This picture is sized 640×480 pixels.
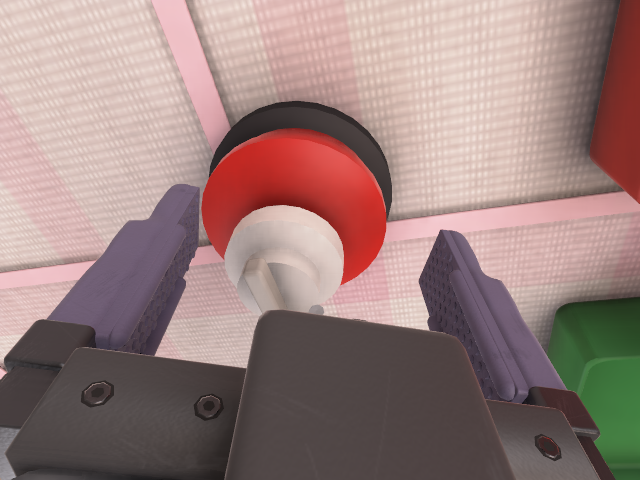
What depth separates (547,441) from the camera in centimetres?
7.1

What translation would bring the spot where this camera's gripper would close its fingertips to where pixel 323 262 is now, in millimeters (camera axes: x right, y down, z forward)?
(3, 11, 13)

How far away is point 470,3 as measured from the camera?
6.88 inches

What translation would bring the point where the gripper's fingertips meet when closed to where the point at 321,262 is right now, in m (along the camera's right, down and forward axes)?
(0.002, 0.011, 0.013)

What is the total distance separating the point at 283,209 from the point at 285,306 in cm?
4.2

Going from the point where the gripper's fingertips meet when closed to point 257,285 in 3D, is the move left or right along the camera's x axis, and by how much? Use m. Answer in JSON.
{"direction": "left", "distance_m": 0.023}

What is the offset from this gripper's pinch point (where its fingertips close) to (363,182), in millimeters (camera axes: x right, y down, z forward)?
(22, -27, 30)

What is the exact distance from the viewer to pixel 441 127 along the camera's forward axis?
210 mm

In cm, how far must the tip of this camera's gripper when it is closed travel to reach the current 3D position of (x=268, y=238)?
2.2

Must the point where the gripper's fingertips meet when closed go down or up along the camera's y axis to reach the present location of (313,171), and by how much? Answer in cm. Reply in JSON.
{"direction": "up", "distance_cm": 3.1}

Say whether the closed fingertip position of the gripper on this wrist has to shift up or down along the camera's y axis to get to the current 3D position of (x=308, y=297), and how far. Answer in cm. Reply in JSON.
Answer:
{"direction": "down", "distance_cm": 2.6}

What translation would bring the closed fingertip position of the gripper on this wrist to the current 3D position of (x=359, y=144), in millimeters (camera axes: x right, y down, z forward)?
(22, -50, 49)

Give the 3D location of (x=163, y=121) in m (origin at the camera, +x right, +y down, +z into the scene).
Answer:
(-0.089, -0.067, 0.220)

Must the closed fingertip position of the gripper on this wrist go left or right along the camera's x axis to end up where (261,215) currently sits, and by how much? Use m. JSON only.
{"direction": "left", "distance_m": 0.025}

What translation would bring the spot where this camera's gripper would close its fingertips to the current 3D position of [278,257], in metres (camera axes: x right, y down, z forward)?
(-0.016, 0.008, 0.002)

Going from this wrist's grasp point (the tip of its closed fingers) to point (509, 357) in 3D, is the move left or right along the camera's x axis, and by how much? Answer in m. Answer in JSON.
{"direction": "right", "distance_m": 0.051}

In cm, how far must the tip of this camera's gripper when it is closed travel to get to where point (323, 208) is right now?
3.6

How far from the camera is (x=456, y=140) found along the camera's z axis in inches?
8.40

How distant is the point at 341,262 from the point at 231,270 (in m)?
0.052

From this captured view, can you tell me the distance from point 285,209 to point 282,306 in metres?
0.043
